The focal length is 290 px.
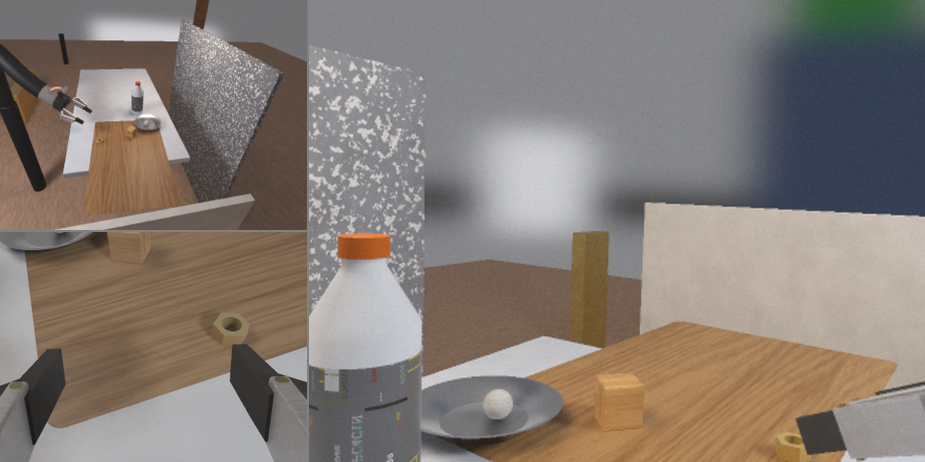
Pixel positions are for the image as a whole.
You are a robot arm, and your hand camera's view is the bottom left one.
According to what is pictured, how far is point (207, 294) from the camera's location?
293 mm

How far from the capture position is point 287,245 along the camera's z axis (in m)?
0.340

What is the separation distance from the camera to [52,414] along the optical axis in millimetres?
216

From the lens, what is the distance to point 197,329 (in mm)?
264

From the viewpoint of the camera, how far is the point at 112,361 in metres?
0.245

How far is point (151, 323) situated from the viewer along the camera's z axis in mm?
270

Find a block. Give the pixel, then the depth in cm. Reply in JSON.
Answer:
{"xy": [129, 239], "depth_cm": 30.3}

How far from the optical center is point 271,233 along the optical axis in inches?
14.08

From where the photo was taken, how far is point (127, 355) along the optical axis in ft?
0.813

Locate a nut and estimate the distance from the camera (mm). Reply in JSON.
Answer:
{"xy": [231, 323], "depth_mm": 260}
